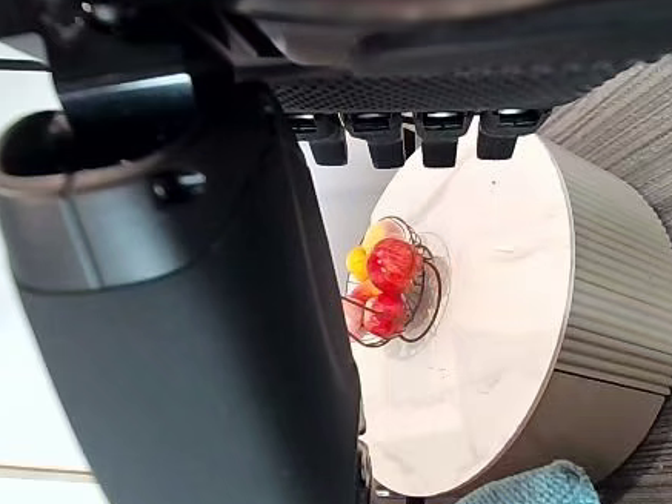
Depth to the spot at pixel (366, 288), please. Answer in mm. 730
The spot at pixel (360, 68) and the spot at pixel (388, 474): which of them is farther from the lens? spot at pixel (388, 474)
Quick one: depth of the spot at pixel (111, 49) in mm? 52
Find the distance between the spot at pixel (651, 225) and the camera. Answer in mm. 656
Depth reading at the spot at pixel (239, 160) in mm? 55
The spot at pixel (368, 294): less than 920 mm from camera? Yep
